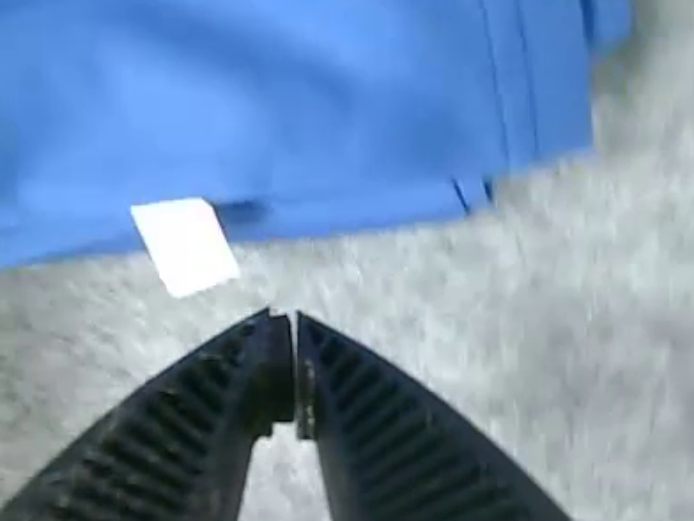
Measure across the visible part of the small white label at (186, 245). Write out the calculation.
Physical span: about 2.0 cm
Edge pixels: (167, 201), (206, 290)
Span in the image = sqrt((206 - 167)^2 + (290 - 201)^2) = 97 px
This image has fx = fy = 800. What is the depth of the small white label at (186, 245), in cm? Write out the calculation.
Depth = focal length * physical span / span in the image = 800 * 2.0 / 97 = 16.5 cm
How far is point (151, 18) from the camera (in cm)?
16.0
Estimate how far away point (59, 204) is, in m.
0.17
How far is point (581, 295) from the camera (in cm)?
17.9
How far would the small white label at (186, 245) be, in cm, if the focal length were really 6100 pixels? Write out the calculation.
Depth = focal length * physical span / span in the image = 6100 * 2.0 / 97 = 125.8 cm
